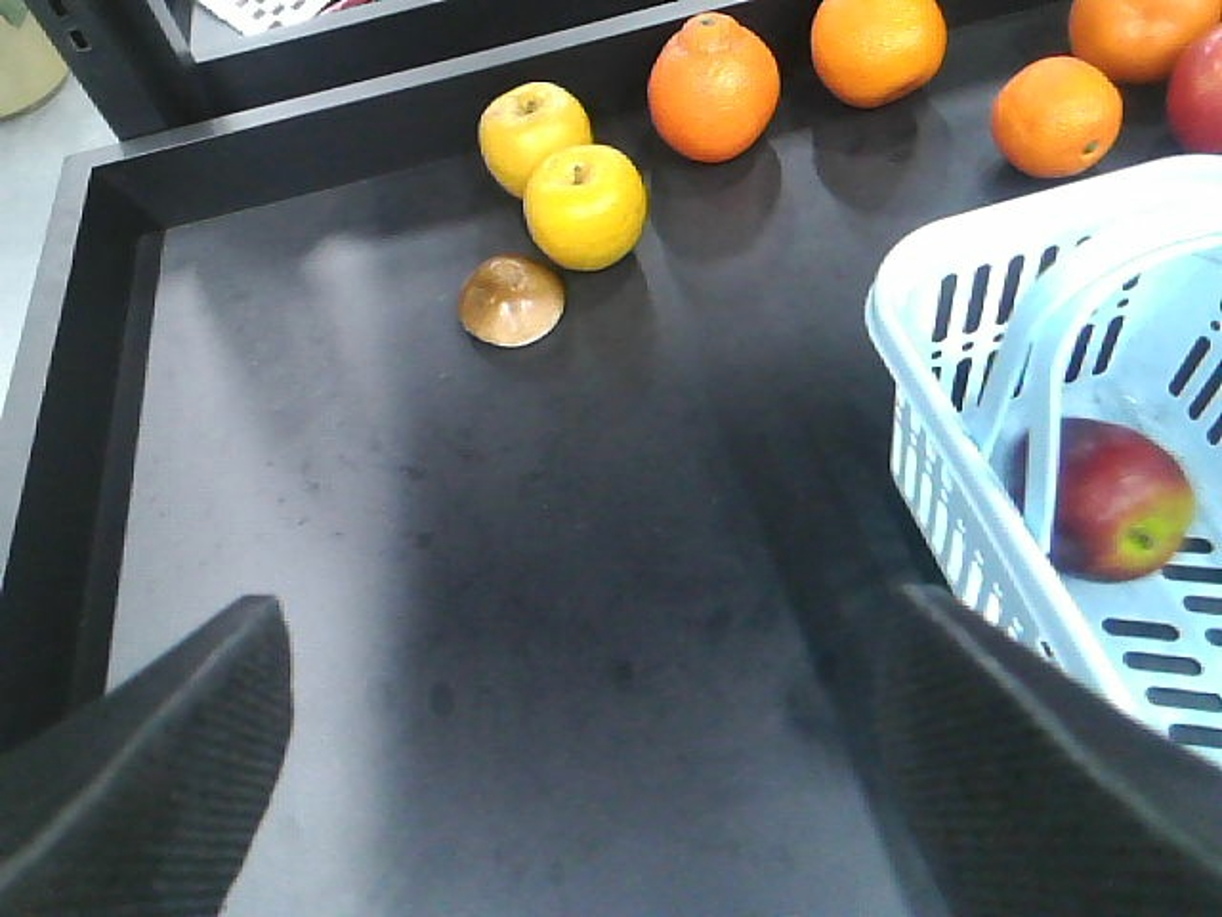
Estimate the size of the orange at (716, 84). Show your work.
Physical size ≈ 9.0 cm
Edge pixels: (663, 138), (760, 41)
Size in pixels = √((760 − 663)² + (138 − 41)²) = 137 px
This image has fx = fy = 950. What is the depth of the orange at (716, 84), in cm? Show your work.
Depth = focal length × physical size / size in pixels = 950 × 9.0 / 137 = 62.4 cm
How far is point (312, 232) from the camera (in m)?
0.72
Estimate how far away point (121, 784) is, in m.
0.08
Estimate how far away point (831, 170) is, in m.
0.67
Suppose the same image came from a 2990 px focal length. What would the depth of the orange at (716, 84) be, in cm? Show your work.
Depth = focal length × physical size / size in pixels = 2990 × 9.0 / 137 = 196.4 cm
